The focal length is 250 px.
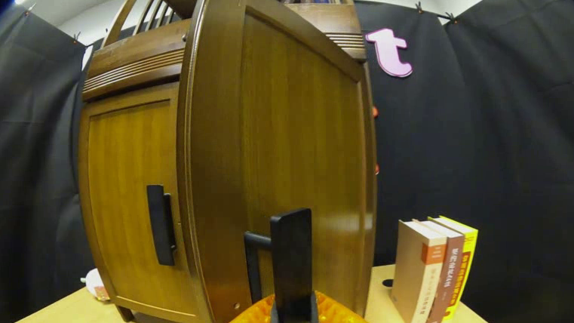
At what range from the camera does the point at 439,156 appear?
19.39 inches

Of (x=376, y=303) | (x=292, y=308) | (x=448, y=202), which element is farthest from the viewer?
(x=448, y=202)

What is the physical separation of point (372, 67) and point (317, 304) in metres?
0.56

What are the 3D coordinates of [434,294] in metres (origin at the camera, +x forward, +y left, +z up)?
(0.190, -0.163, -0.162)

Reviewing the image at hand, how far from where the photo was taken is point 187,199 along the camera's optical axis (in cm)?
10.3

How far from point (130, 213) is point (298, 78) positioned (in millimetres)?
204

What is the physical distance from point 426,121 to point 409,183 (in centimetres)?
17.2

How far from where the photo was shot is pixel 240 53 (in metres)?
0.13

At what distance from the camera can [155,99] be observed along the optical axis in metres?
0.20

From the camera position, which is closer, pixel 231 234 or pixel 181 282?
pixel 231 234

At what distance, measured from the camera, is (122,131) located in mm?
198

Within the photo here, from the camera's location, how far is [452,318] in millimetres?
189

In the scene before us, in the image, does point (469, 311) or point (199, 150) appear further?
point (469, 311)

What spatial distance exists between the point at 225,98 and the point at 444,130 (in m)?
0.56

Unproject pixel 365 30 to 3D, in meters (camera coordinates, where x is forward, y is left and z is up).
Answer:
(0.514, -0.196, 0.387)

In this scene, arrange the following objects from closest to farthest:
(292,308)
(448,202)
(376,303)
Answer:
(292,308) → (376,303) → (448,202)

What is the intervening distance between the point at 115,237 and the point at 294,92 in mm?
237

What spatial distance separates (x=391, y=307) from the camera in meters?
0.26

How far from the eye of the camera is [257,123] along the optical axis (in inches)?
5.39

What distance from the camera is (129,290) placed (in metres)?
0.19

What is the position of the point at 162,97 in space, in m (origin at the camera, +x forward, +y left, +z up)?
(0.194, 0.114, 0.068)

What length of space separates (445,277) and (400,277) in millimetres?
85

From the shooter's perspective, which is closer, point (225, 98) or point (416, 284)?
point (225, 98)
